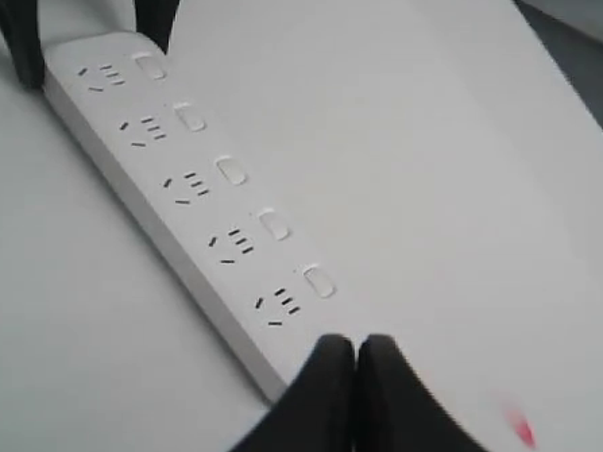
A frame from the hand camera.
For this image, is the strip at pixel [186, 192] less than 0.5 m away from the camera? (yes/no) Yes
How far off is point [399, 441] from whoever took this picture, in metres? 0.078 m
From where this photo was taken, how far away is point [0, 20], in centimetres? 37.2 cm
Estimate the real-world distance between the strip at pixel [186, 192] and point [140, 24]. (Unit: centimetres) 12.8 cm
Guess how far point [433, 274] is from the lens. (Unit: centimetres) 45.6 cm
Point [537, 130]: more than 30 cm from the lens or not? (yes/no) Yes
